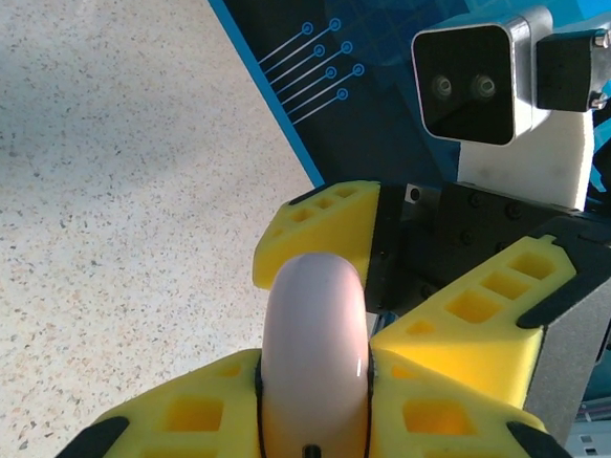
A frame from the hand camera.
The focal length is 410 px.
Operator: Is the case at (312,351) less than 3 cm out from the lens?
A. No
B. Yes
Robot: A
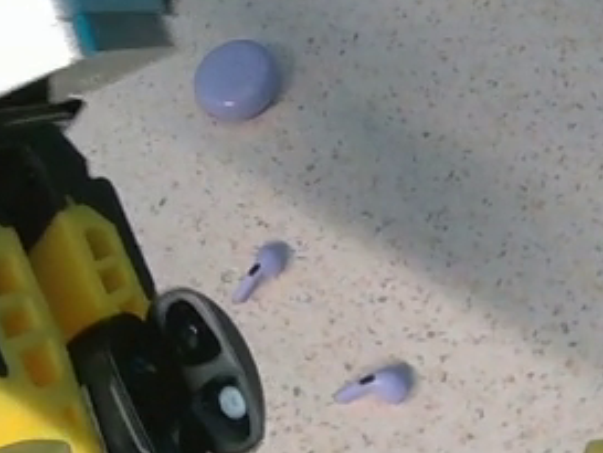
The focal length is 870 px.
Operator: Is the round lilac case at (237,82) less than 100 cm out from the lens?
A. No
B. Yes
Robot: B
